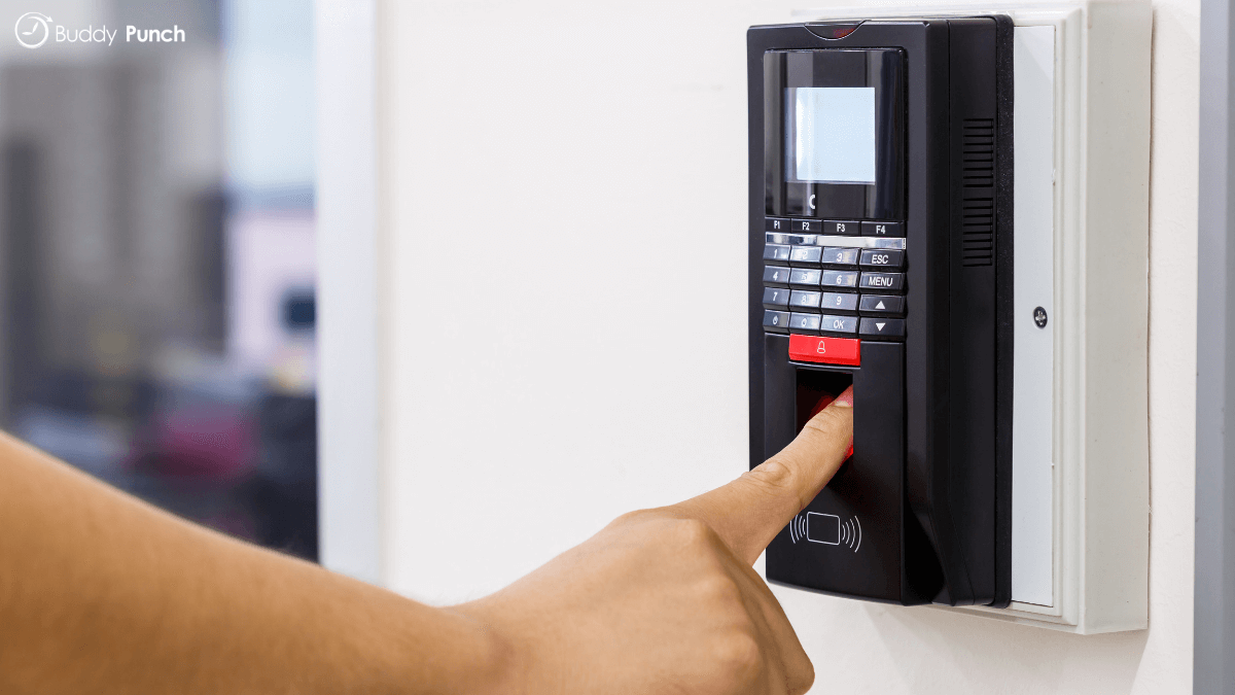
I'm wondering whether the keypad at <835, 277> is less wide than 3.5 inches.
Yes
The black wall-mounted terminal is how far from the camera?
20.4 inches
What is the longest dimension of the black wall-mounted terminal?
7.2 inches
Along its longest axis, how long is the speaker grille?
1.8 inches
How much is the width of the lcd display screen?
1.2 inches
